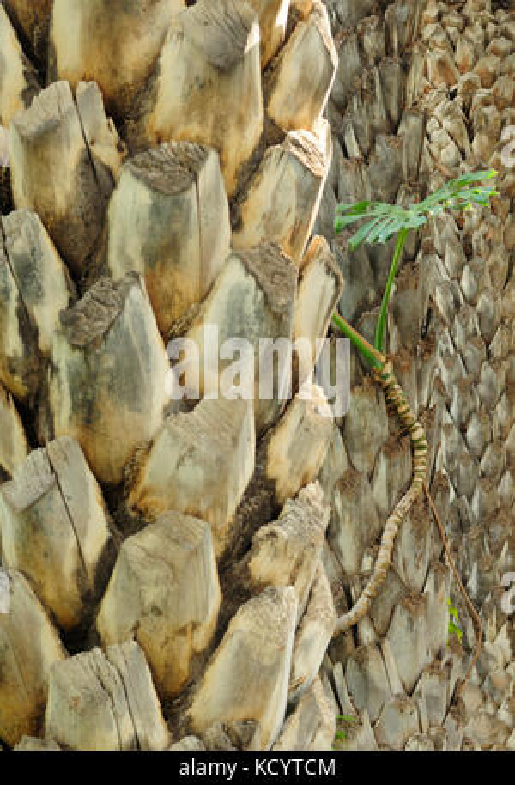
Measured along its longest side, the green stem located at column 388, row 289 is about 0.4 ft.
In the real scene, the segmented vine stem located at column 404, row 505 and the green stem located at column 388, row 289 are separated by 0.7 ft, point to point.
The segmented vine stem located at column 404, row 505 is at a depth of 5.1 ft.
